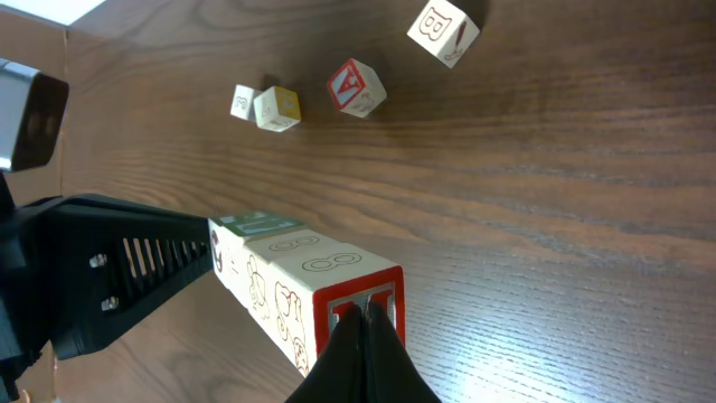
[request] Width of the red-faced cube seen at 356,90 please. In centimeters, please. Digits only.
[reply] 4.3
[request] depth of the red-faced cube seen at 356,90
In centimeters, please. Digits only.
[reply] 27.1
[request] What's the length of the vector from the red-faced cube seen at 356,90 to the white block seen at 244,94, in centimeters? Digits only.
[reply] 13.7
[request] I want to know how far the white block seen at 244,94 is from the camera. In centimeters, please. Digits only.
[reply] 35.2
